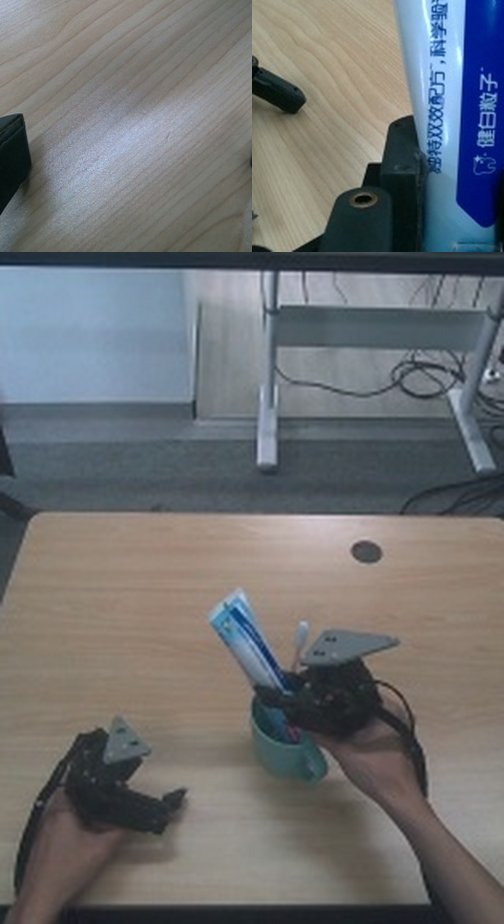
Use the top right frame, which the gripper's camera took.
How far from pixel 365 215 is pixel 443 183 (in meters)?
0.021

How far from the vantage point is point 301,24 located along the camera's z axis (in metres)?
0.369

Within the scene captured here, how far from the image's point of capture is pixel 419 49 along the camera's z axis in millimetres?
71

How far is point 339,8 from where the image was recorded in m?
0.377

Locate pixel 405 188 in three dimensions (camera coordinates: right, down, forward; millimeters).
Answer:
(6, 13, 71)

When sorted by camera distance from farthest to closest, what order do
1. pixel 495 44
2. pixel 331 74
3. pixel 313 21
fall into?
pixel 313 21 → pixel 331 74 → pixel 495 44

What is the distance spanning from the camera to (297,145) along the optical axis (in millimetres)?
268

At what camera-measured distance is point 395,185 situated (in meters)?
0.071

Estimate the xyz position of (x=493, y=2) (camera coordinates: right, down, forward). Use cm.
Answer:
(2.2, -2.4, 6.4)

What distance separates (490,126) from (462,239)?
1.04 inches

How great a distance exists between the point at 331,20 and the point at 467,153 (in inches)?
12.67

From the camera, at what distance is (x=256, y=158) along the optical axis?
10.54 inches

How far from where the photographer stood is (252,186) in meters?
0.252

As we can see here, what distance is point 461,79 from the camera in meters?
0.069

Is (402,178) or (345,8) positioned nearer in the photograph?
(402,178)

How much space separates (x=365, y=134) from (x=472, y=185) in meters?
0.192

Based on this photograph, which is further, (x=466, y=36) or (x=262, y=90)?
(x=262, y=90)

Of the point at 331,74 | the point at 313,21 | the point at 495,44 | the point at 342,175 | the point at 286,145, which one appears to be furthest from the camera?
the point at 313,21

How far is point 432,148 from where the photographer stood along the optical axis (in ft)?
0.247

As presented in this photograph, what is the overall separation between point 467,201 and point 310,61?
276mm

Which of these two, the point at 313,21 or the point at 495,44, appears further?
the point at 313,21

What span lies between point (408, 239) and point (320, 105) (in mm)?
226

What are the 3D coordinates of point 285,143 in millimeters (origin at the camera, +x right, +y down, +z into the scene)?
(-68, 13, 271)
